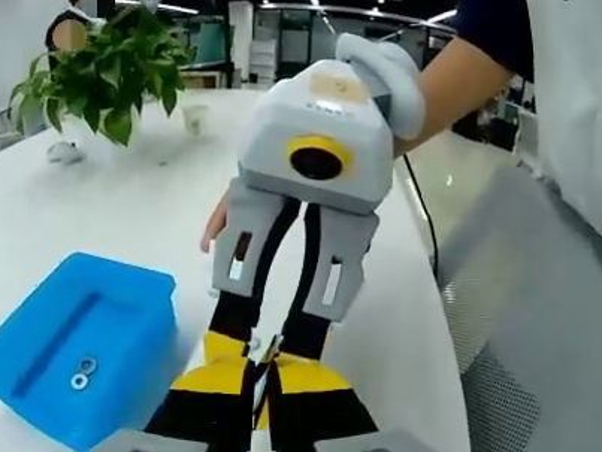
[request] Along the viewing direction, how far away is the spot at x=380, y=425? Answer in centimeters.
[reply] 20.4 cm
[request] Along the viewing direction, how far away is the spot at x=64, y=87? Answer in centimeters.
[reply] 42.2 cm
[request] Along the viewing direction, how far away is the spot at x=27, y=49? Answer in centimeters.
[reply] 184.8 cm
[request] Along the viewing direction, how far away is the spot at x=135, y=228? Answer in centimeters.
[reply] 39.5 cm
[request] Along the viewing direction, how far away is the spot at x=311, y=333? Answer in centimeters.
[reply] 15.2 cm
[request] Along the viewing direction, how far away is the spot at x=468, y=135? Answer in centimeters.
[reply] 454.3 cm
[request] I want to know how far the spot at x=311, y=333 is from the spot at x=47, y=178. Answer in centimeters.
[reply] 67.2 cm
[request] the depth at the spot at x=47, y=178? Answer in centimeters.
[reply] 51.1 cm
